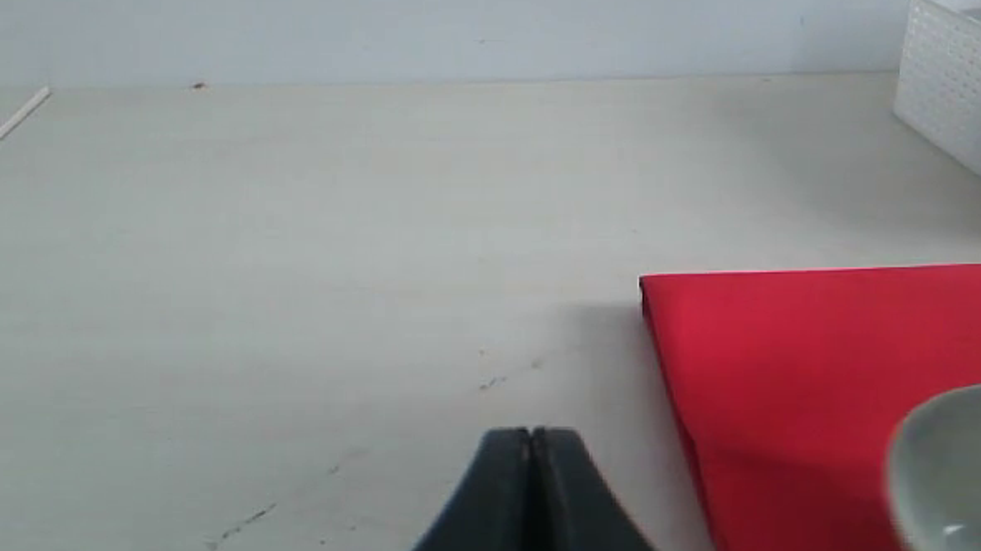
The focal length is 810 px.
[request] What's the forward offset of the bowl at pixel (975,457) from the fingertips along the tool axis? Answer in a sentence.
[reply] Counting only the direction the gripper points, the bowl at pixel (975,457) is ahead of the jaw tips by 14.1 cm.
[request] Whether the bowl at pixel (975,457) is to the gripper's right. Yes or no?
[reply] Yes.
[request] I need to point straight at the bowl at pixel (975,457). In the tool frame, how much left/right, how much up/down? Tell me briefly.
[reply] Move 15.1 cm right and 8.7 cm down.
